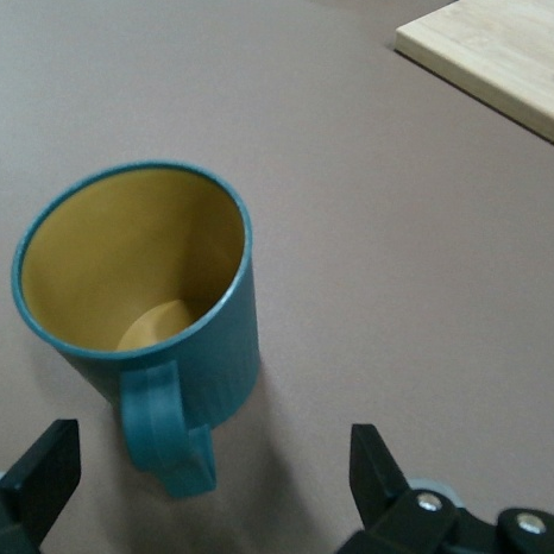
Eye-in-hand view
Q1. Find the left/right offset of the board at [528, 61] relative to the tips of the gripper.
A1. My estimate is 0.215 m right.

